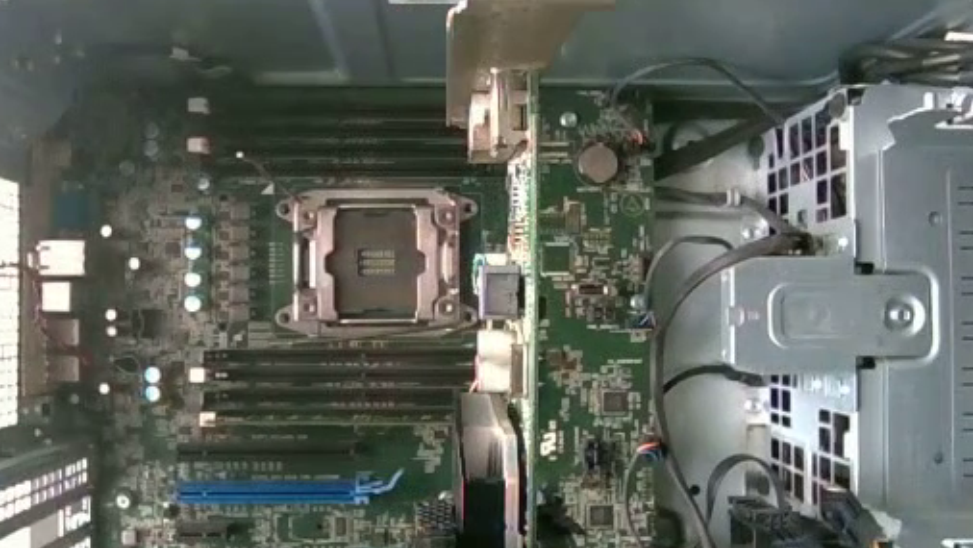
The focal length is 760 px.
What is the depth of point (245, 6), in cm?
28.9
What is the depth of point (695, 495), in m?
0.40
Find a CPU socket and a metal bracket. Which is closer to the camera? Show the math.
CPU socket: pixel (377, 250), depth ≈ 38.8 cm
Metal bracket: pixel (797, 316), depth ≈ 31.2 cm
Compare the depths: 31.2 < 38.8
Answer: metal bracket
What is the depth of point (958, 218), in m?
0.31
